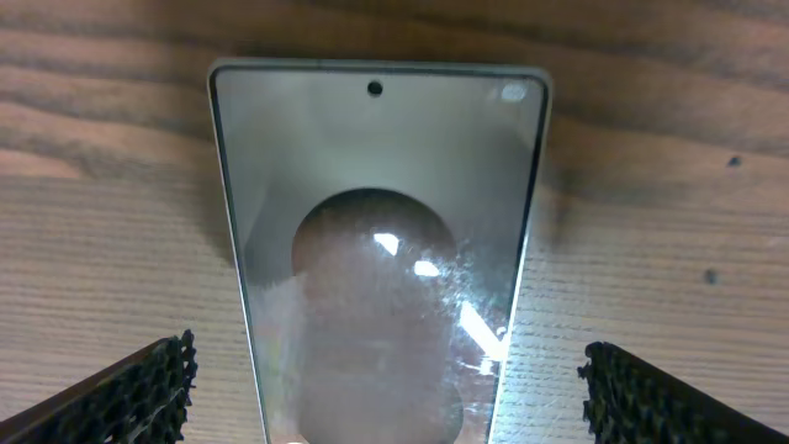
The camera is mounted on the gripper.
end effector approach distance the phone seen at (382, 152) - 0.024m
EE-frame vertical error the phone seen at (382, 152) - Up: 0.045m
